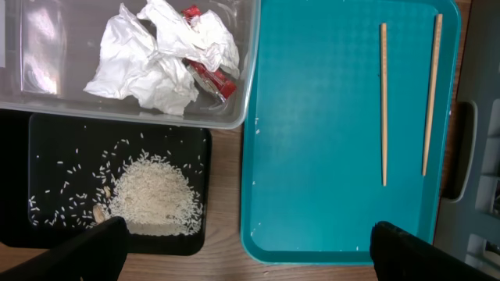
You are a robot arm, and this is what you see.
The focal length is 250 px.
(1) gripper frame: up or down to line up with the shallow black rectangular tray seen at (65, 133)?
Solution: down
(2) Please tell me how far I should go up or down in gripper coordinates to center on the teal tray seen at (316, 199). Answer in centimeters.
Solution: 18.2 centimeters down
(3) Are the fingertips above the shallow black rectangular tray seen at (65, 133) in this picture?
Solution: no
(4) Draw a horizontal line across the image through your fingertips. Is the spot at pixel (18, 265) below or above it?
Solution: below
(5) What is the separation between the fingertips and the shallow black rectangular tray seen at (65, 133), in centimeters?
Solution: about 37.2 centimeters
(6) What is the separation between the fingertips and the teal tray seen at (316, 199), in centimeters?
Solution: about 32.0 centimeters
